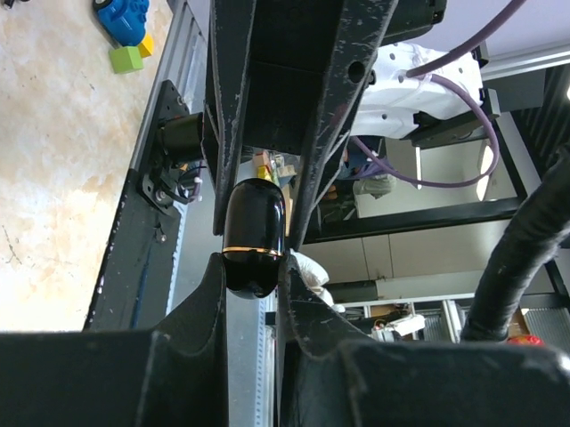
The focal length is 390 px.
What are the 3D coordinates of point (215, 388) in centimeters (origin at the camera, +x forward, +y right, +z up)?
(8.6, -1.6, -4.0)

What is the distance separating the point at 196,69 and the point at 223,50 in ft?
1.791

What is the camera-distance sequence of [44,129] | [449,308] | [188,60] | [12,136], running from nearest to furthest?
[12,136]
[44,129]
[188,60]
[449,308]

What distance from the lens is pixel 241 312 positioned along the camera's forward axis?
2.332 ft

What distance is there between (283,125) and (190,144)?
0.301 metres

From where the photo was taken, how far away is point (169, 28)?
1.936 ft

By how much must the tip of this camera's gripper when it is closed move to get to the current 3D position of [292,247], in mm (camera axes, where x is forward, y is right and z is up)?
(16, 14, 5)

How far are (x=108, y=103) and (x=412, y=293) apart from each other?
433.4 cm

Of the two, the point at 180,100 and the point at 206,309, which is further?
the point at 180,100

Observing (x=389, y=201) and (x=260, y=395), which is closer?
(x=260, y=395)

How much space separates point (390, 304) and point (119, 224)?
3.698 m

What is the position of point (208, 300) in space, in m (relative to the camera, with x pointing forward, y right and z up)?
(0.098, -0.020, -0.022)

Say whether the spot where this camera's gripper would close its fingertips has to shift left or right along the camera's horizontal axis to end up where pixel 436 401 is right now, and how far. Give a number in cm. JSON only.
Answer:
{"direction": "right", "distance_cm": 2.4}

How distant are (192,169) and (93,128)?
20.8cm

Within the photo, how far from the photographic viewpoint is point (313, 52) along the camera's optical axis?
0.595 ft

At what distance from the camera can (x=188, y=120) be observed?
482mm

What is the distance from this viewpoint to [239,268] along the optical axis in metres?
0.130

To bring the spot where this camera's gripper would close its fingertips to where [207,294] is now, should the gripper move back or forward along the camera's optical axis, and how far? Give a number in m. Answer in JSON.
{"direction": "back", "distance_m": 0.047}

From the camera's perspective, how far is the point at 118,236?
15.58 inches

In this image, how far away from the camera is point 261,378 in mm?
765

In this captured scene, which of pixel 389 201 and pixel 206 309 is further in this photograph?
pixel 389 201

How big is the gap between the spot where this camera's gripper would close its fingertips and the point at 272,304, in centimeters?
76.8

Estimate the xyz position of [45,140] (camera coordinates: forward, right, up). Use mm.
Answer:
(317, -207, 63)

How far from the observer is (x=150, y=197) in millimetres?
453

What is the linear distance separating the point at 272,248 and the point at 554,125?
4756 millimetres

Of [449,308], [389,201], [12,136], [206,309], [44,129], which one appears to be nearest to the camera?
[206,309]

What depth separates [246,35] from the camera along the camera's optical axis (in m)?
0.163
